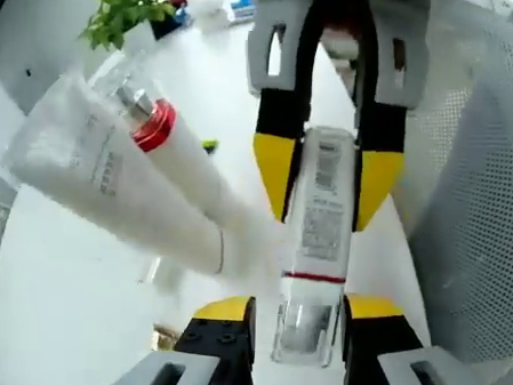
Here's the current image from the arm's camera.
- What's the actual width across the white REVITALIFT tube at <323, 200>?
(A) 1.2 centimeters (B) 2.4 centimeters (C) 5.1 centimeters (D) 10.7 centimeters
- (B) 2.4 centimeters
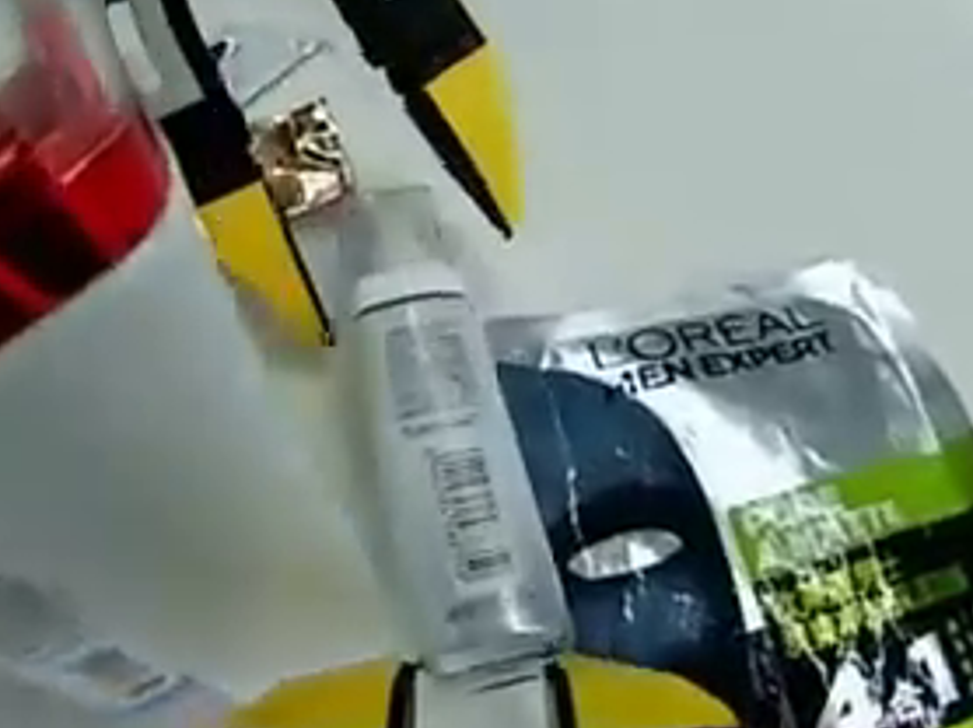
- What's the actual width across the small white bottle at <463, 533>?
(A) 1.8 centimeters (B) 2.9 centimeters
- (B) 2.9 centimeters
